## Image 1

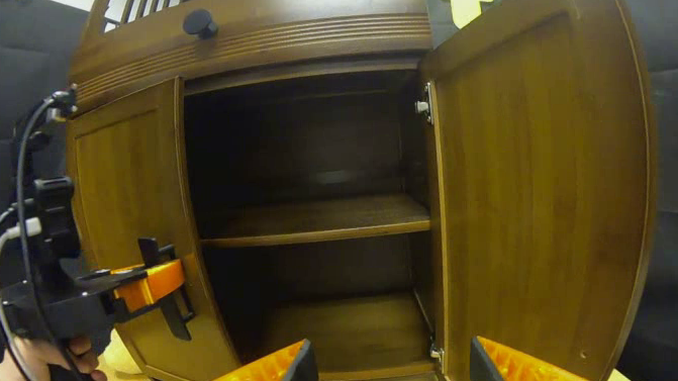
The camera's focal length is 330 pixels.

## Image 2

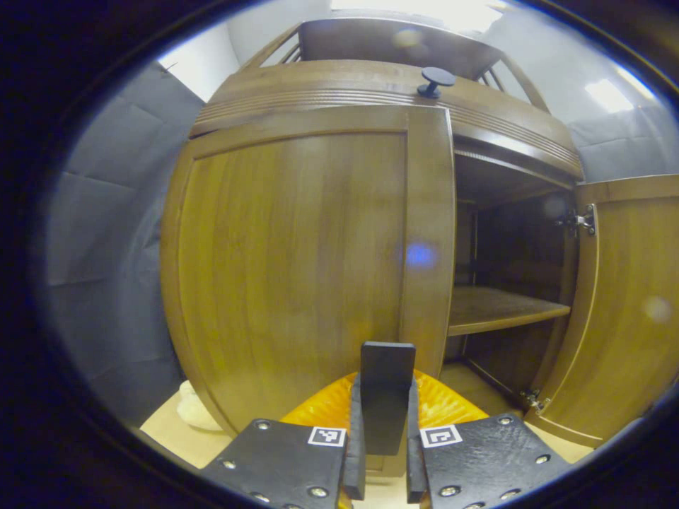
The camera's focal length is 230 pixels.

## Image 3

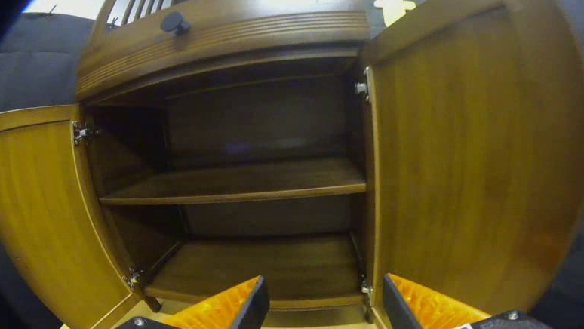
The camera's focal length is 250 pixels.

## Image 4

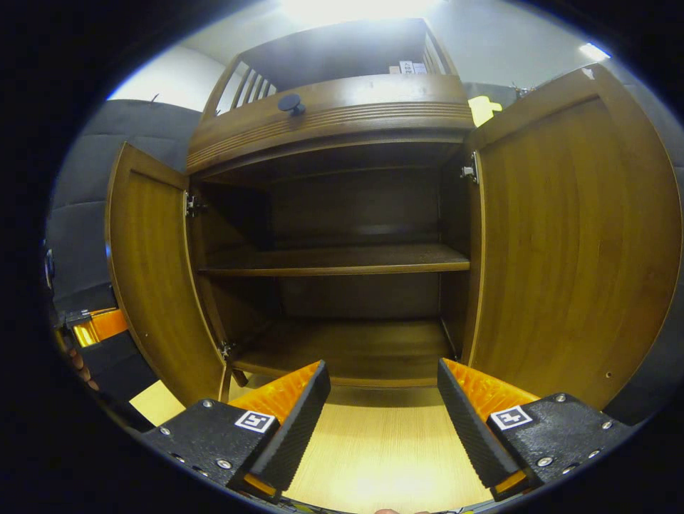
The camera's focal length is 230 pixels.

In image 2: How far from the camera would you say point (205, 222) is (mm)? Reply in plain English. The camera is 181 mm from point (205, 222).
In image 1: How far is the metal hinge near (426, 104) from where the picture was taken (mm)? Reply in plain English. It's about 228 mm away.
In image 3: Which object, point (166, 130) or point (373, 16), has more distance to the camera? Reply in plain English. Point (373, 16) is the farther one.
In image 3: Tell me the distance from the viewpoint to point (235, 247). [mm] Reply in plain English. Approximately 440 mm.
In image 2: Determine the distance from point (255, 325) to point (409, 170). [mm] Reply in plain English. About 185 mm apart.
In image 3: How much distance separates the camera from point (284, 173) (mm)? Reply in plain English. Somewhere near 314 mm.
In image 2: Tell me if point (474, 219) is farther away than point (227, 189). yes
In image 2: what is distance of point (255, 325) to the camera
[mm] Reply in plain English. It's 174 mm away.
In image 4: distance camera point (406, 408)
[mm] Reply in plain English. I'd estimate 266 mm.
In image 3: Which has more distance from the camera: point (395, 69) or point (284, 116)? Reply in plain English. point (284, 116)
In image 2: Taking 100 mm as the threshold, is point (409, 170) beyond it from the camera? yes
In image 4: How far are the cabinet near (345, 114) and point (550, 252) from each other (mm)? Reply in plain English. Somewhere around 227 mm.
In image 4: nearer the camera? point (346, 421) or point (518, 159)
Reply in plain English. Point (518, 159) is nearer.
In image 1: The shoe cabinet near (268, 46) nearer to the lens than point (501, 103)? no
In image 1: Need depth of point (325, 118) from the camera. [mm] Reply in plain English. Its depth is about 456 mm.
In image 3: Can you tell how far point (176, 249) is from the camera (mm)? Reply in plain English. It's roughly 422 mm from the lens.
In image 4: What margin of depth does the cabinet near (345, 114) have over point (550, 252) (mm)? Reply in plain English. Close to 104 mm.
